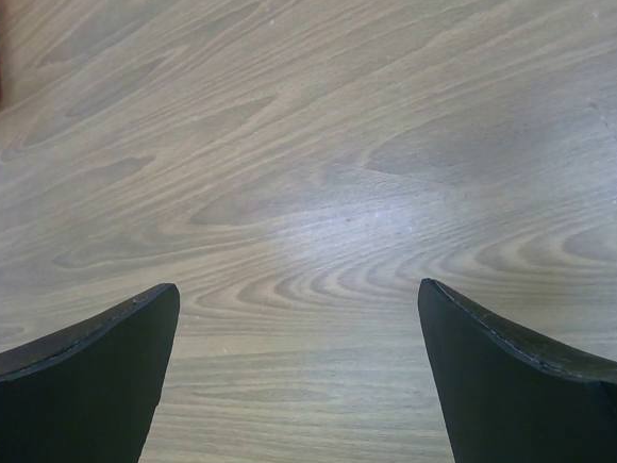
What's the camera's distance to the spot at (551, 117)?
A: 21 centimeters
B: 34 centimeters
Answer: A: 21 centimeters
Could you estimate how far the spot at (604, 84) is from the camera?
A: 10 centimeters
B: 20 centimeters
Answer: B: 20 centimeters
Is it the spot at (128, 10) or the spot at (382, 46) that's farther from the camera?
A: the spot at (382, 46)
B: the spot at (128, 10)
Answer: B: the spot at (128, 10)
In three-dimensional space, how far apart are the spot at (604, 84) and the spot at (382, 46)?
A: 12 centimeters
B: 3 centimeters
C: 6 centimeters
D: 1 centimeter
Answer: A: 12 centimeters
